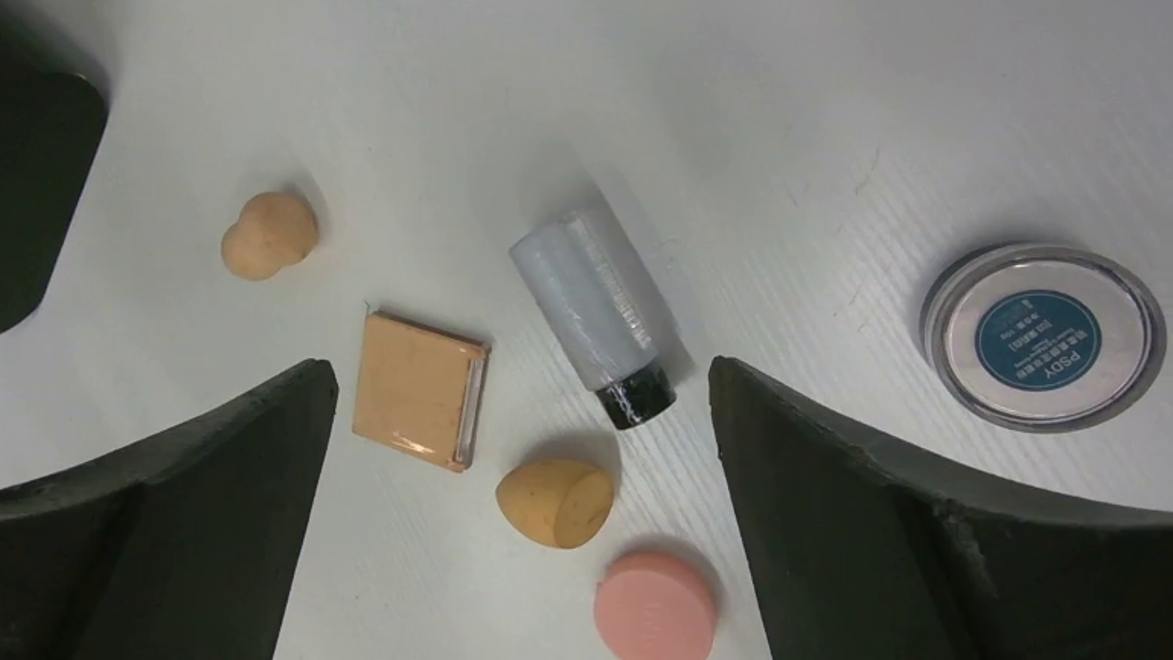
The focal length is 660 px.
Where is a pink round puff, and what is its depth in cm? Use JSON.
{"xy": [657, 605], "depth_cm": 29.7}
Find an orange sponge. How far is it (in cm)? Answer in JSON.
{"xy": [268, 237], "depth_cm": 32.3}
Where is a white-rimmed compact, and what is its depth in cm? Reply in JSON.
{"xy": [1039, 334], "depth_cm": 21.7}
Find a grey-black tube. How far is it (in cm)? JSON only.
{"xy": [594, 311], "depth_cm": 26.9}
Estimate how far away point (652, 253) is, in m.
0.284
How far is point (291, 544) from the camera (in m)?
0.124
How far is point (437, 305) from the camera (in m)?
0.328
